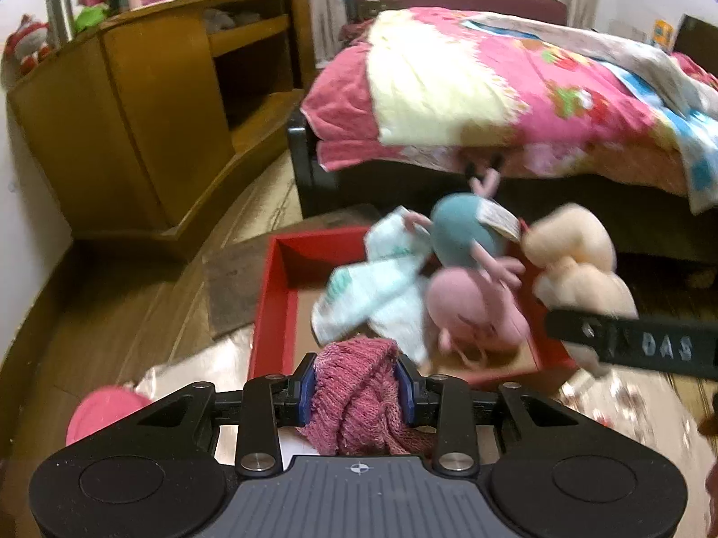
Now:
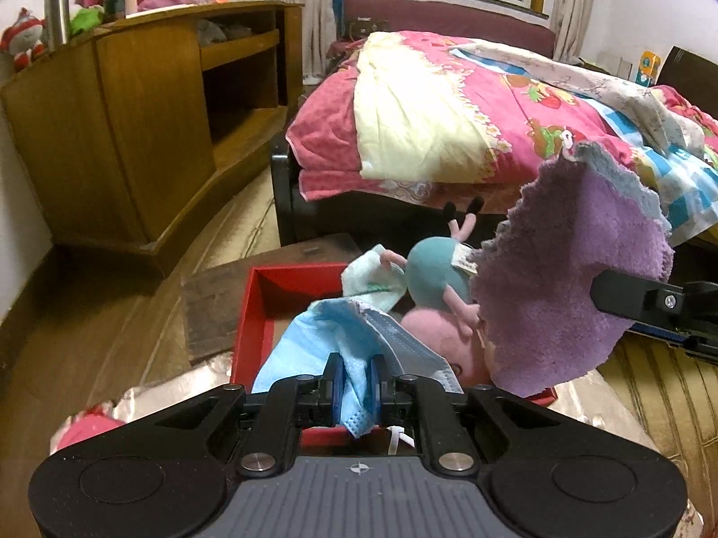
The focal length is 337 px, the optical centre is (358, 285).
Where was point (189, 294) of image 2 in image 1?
[211, 271]
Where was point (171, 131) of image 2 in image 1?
[186, 117]
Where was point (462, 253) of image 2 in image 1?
[488, 209]
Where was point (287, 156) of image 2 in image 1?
[303, 128]
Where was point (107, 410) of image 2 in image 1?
[129, 390]
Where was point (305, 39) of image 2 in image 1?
[315, 23]
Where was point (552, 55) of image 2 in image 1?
[564, 25]
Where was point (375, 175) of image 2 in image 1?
[394, 142]
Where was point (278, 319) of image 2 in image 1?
[301, 289]
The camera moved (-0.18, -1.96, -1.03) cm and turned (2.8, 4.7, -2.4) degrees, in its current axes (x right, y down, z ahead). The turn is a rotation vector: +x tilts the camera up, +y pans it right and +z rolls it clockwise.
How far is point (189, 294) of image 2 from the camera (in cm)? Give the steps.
Same point in image 1: (211, 271)
Lens distortion: too large to triangulate
Depth: about 42.6 cm
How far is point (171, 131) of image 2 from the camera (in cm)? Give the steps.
Same point in image 1: (186, 117)
Lens distortion: too large to triangulate
Depth: about 64.2 cm
